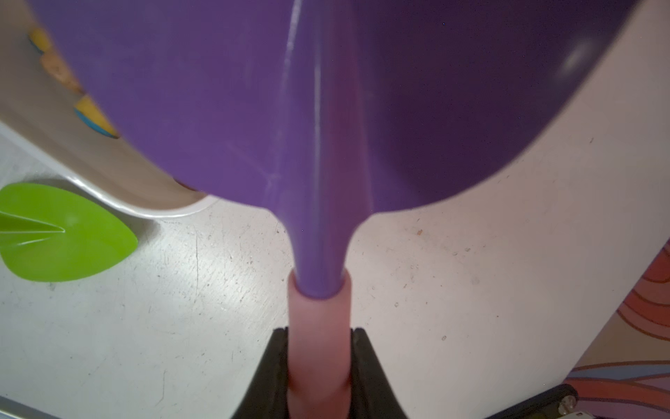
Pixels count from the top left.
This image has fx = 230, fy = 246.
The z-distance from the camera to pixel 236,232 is 21.1 centimeters.
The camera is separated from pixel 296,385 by 6.6 centimeters.
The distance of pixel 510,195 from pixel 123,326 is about 40.5 centimeters.
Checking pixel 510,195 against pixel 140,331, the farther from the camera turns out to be pixel 510,195.
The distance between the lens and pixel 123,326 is 20.6 centimeters.
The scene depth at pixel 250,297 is 22.3 centimeters.
